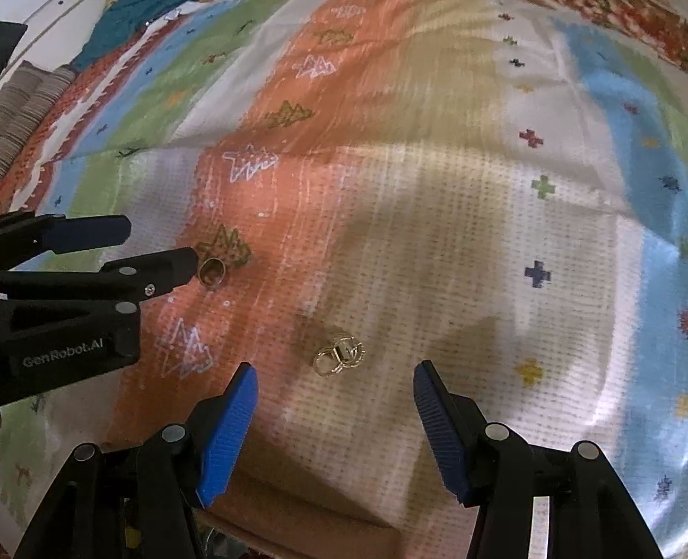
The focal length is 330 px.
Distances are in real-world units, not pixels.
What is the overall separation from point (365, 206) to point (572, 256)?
13.0cm

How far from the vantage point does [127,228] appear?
0.16 meters

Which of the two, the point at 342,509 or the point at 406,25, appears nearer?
the point at 342,509

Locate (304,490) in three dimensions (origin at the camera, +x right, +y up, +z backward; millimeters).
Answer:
(-20, -108, -142)

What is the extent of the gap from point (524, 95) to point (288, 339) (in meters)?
0.26

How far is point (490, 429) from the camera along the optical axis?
0.08 meters

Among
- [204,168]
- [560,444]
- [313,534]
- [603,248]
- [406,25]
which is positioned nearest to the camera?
[313,534]

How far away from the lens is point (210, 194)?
0.692 feet

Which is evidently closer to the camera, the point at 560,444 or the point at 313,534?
the point at 313,534

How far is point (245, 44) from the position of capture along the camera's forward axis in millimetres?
298

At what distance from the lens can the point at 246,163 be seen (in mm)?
206

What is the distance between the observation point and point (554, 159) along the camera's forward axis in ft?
0.60

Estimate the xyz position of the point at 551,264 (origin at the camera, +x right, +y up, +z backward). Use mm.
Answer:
(119, 9, -160)

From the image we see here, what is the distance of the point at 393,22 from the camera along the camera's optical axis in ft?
0.92

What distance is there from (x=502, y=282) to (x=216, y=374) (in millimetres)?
167

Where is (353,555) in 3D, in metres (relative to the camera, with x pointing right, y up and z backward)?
(0.004, -0.100, -0.087)

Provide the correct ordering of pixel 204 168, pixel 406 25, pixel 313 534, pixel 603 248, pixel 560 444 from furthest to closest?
pixel 406 25 → pixel 204 168 → pixel 603 248 → pixel 560 444 → pixel 313 534

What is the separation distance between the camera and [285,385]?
163mm

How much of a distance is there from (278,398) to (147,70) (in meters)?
0.48

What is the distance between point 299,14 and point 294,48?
103mm

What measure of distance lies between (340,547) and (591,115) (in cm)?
34.8

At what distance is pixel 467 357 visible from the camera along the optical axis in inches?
6.01

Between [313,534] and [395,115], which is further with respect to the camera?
[395,115]
